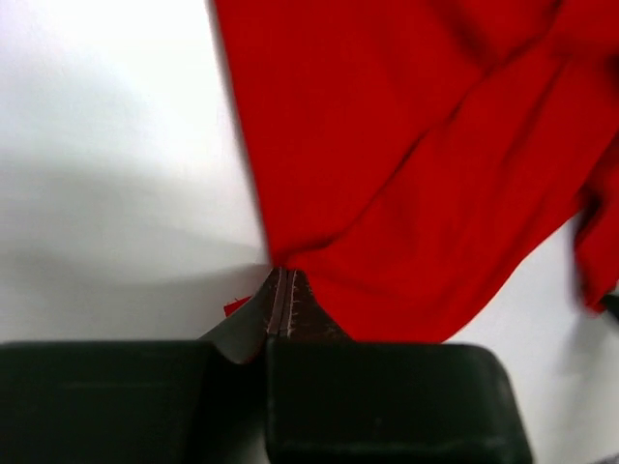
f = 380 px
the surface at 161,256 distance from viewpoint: 144 millimetres
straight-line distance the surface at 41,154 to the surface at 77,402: 114 millimetres
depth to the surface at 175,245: 146 millimetres
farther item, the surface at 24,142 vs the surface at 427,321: The surface at 427,321
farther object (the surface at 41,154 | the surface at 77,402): The surface at 41,154
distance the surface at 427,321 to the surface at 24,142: 207 millimetres
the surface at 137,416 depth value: 30 millimetres
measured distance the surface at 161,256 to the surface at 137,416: 121 millimetres
